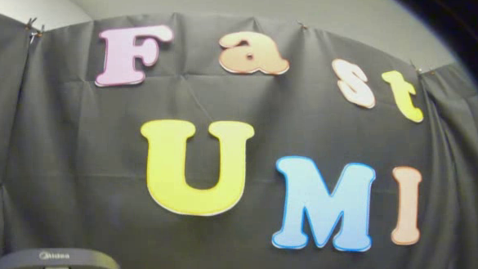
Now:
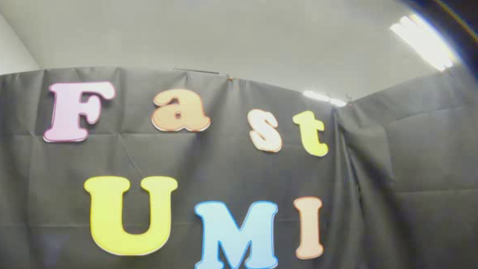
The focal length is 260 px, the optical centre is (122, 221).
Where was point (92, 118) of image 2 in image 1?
[149, 61]
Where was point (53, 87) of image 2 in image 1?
[104, 34]
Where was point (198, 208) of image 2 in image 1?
[281, 164]
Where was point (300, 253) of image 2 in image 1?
[395, 236]
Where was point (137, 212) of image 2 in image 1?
[204, 163]
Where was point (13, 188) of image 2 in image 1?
[63, 137]
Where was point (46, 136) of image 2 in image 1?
[98, 81]
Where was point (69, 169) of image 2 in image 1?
[124, 114]
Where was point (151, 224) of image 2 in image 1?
[221, 177]
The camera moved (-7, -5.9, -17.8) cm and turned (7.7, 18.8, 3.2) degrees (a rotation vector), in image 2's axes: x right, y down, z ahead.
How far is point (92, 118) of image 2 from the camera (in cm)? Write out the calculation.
In image 1: (149, 61)
Lens distortion: too large to triangulate
Estimated depth ≈ 100.1 cm
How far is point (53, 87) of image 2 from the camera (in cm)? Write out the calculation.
In image 1: (104, 34)
Lens distortion: too large to triangulate
Estimated depth ≈ 101.0 cm
